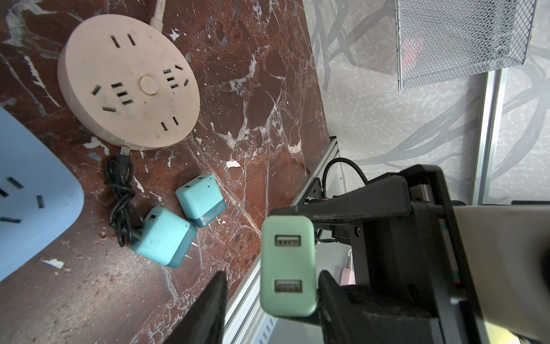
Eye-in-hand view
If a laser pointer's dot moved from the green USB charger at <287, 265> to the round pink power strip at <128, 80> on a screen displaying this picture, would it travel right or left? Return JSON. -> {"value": "left"}
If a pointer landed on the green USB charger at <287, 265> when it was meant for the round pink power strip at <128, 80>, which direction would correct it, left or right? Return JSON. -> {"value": "left"}
